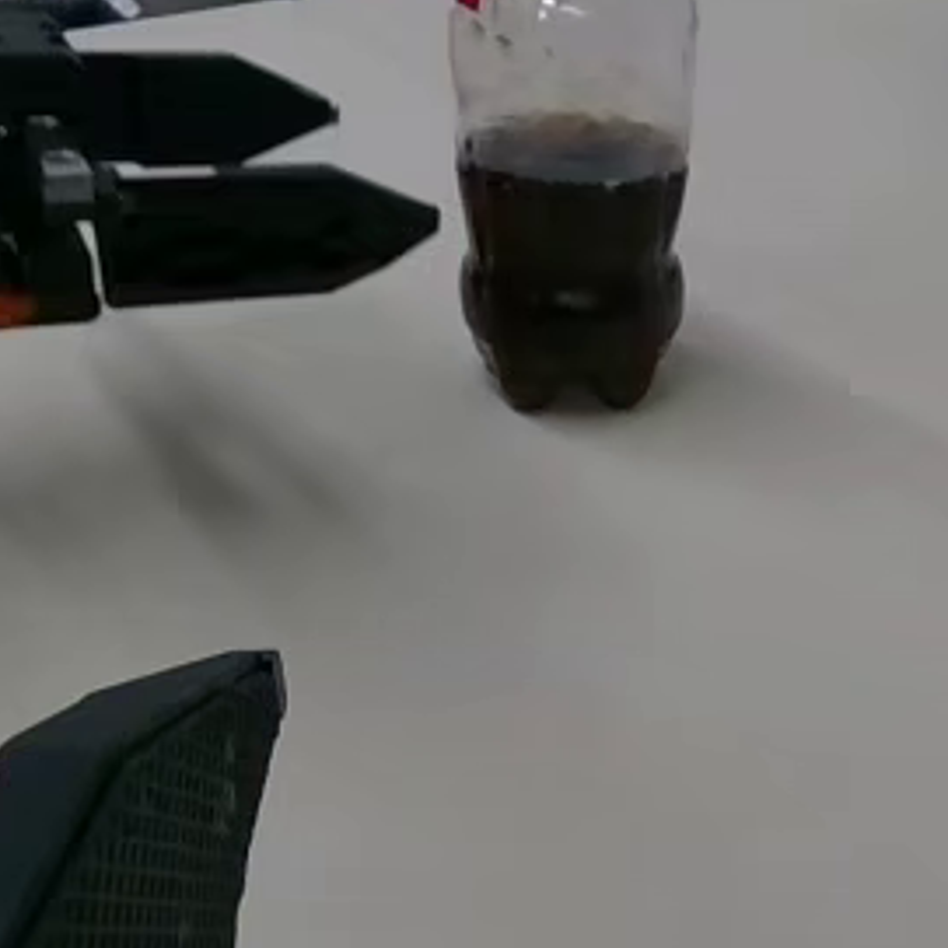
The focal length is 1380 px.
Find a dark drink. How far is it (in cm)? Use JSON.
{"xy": [568, 194], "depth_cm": 33.0}
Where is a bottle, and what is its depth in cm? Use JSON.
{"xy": [575, 5], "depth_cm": 31.2}
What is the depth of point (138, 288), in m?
0.29
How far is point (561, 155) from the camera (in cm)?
32.5
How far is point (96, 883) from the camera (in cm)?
6.8
